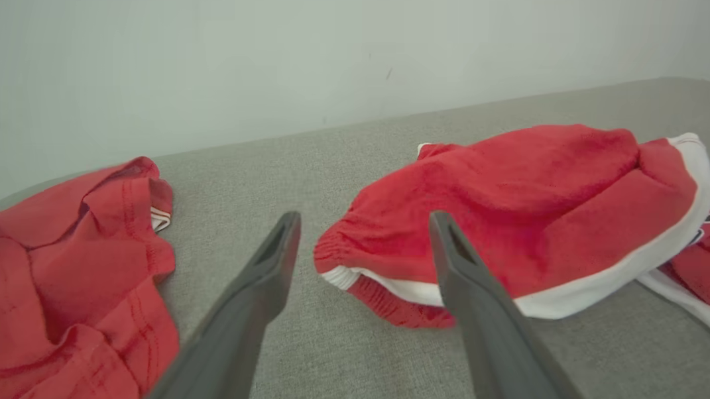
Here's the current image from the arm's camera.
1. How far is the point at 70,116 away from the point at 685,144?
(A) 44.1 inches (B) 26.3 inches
(B) 26.3 inches
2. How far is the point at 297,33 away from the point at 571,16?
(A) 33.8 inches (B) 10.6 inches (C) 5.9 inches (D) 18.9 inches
(D) 18.9 inches
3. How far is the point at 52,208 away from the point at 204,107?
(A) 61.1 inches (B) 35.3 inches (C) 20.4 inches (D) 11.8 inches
(D) 11.8 inches
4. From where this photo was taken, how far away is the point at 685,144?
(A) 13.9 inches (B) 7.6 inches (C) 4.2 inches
(B) 7.6 inches
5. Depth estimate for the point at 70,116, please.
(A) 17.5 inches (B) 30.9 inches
(A) 17.5 inches
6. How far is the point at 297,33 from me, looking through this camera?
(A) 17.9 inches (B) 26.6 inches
(A) 17.9 inches
